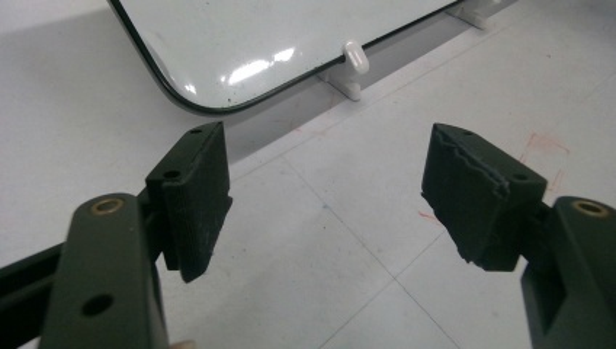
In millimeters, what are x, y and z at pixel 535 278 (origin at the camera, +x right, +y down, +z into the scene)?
(53, 24, 72)

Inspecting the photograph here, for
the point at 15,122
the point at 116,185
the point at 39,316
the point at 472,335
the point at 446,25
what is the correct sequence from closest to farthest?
1. the point at 39,316
2. the point at 472,335
3. the point at 116,185
4. the point at 15,122
5. the point at 446,25

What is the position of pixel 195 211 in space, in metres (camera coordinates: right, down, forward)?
(-0.029, 0.009, 0.081)

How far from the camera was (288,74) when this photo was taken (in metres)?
0.18

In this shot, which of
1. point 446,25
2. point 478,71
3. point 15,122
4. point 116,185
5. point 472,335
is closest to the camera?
point 472,335

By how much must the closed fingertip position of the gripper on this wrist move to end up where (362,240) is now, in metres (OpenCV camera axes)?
(0.023, 0.038, 0.055)

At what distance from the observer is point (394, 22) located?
0.731 feet

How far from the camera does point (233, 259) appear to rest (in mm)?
151

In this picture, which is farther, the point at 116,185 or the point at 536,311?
the point at 116,185

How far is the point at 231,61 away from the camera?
0.17 m

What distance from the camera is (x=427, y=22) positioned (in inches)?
11.50

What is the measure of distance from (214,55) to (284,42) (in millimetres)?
42

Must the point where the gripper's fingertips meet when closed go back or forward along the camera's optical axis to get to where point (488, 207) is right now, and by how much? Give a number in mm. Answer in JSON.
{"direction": "back", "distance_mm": 28}

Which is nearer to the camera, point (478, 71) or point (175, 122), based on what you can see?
point (175, 122)

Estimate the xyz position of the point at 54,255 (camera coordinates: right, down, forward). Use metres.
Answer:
(-0.058, 0.018, 0.071)

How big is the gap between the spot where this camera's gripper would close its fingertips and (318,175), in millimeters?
76

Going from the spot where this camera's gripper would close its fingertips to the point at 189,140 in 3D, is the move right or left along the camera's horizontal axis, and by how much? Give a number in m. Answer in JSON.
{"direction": "left", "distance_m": 0.041}

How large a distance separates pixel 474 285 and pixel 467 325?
0.02 m

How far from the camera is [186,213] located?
0.08 m

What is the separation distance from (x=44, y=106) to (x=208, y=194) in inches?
7.23

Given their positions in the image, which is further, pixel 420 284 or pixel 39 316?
pixel 420 284

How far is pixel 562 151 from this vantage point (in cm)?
21.1

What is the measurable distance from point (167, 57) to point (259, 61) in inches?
1.85

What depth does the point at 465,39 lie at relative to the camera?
281mm

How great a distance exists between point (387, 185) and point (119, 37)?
0.23 meters

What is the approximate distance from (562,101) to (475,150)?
0.22 m

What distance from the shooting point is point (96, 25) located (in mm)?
253
